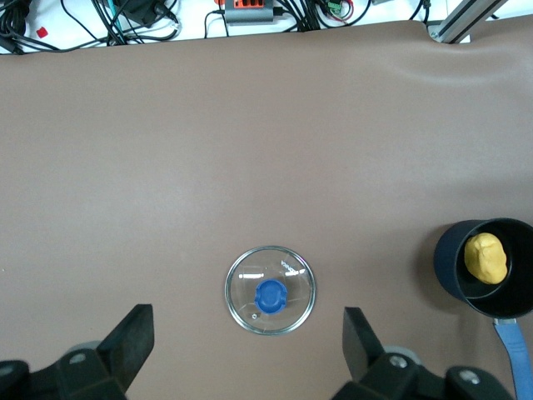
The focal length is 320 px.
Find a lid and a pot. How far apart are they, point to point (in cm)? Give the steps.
Lid: pixel (271, 289), depth ≈ 57.4 cm
Pot: pixel (453, 271), depth ≈ 55.0 cm
Difference across the image ≈ 31.5 cm
Depth difference = 57.4 - 55.0 = 2.4 cm
Total distance = √(difference across the image² + depth difference²) = √(31.5² + 2.4²) = 31.6 cm
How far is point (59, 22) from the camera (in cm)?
65.0
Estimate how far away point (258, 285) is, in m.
0.580
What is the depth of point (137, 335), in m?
0.134
